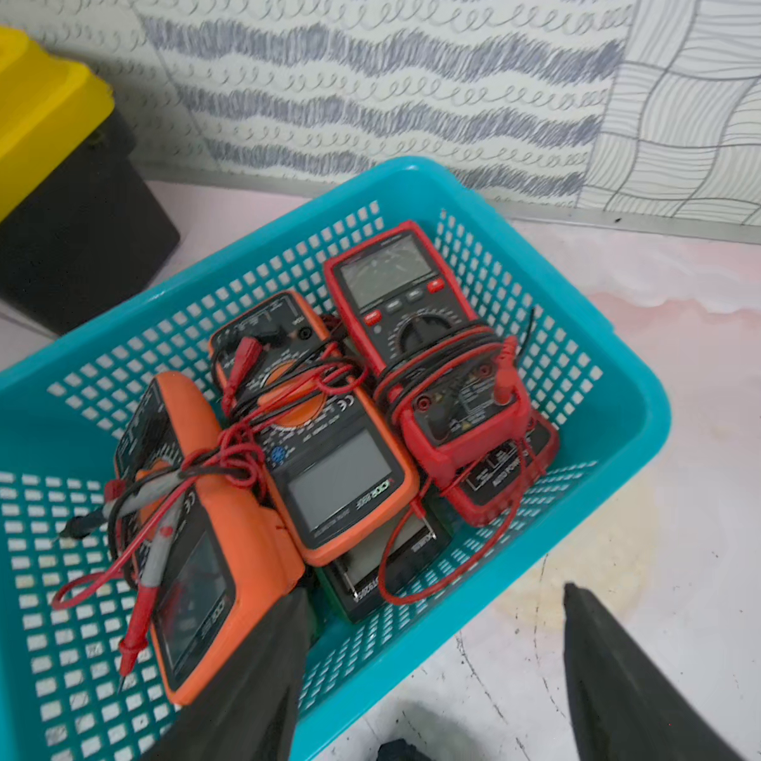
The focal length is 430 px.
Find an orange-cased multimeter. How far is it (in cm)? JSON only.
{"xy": [343, 474], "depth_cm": 25.5}
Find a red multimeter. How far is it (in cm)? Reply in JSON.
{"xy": [411, 318], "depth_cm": 27.7}
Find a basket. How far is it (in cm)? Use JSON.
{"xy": [35, 429], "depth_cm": 27.4}
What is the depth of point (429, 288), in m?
0.29
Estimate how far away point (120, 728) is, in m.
0.22
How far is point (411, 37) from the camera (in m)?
0.35
